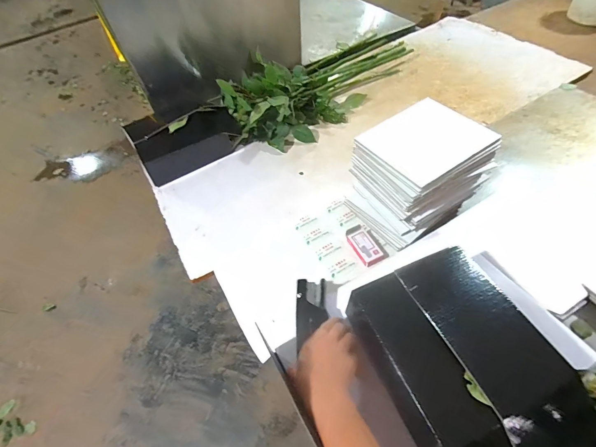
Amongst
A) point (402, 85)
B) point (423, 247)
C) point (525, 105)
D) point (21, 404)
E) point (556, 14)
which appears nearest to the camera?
point (423, 247)

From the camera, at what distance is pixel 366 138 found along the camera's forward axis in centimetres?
57.3

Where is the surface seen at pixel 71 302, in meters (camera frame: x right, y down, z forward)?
(-1.067, 0.373, 1.520)

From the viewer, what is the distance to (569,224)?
61.5 centimetres

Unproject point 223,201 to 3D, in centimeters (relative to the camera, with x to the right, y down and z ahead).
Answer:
(-17.7, -5.1, 76.9)

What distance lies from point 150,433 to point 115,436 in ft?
0.451

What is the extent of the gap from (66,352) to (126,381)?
1.145ft

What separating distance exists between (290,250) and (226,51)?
69.0cm

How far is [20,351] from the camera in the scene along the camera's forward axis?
53.74 inches

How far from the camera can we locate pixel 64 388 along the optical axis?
1.333m

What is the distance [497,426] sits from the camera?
1.129ft

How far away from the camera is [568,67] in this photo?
0.907 metres

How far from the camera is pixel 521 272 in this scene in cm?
53.4

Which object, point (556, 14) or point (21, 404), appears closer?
point (556, 14)

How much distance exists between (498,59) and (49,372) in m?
2.014

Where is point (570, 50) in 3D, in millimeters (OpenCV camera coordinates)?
(858, -545, 1018)

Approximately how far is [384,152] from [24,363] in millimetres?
1652

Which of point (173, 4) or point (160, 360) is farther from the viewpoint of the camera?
point (160, 360)

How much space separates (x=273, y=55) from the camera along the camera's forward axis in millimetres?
1268

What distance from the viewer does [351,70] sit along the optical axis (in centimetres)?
100.1

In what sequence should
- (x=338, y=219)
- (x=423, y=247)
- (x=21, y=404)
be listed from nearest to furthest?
(x=423, y=247), (x=338, y=219), (x=21, y=404)

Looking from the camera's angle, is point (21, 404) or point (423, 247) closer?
point (423, 247)

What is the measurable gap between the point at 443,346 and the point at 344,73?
2.817 feet
